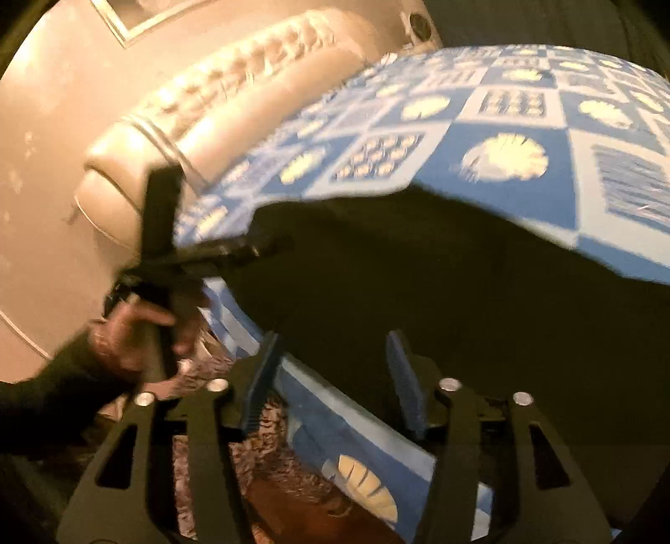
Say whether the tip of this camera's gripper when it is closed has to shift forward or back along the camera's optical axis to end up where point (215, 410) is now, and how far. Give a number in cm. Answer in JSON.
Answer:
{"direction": "back", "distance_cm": 6.5}

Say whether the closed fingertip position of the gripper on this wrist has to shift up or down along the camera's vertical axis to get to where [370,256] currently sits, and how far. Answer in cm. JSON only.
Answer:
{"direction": "up", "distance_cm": 5.2}

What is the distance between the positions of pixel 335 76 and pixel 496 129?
1.197m

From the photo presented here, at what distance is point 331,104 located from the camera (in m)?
0.952

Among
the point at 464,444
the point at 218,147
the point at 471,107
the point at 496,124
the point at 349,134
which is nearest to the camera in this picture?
the point at 464,444

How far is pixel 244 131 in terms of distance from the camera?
0.958m

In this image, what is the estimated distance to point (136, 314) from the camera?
0.176 meters

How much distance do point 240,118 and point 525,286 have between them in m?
1.168

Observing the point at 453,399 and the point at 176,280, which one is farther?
the point at 176,280

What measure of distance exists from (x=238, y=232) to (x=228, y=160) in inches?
23.98

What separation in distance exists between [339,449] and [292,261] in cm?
23.4

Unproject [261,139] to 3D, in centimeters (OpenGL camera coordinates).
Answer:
(-33.0, 58.9, -102.5)

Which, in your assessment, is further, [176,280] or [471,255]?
[471,255]

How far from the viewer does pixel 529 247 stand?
0.610 ft

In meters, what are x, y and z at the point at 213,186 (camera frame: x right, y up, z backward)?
(-0.502, 0.349, -0.945)

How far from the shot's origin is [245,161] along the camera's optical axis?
0.945 meters

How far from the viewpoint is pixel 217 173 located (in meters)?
0.937

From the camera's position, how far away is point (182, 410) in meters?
0.065

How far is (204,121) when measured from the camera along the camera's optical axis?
86.1cm

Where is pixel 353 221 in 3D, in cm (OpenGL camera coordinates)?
(2.3, 6.3, -32.3)

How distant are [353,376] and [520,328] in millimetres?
143

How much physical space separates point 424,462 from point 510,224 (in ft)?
0.737

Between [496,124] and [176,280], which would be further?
[496,124]

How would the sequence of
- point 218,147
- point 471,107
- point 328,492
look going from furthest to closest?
point 218,147 > point 471,107 > point 328,492

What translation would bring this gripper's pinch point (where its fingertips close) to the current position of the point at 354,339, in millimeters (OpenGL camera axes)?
(16, -26, -100)

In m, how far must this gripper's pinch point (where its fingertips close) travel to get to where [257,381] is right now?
0.055

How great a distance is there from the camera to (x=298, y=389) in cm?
24.0
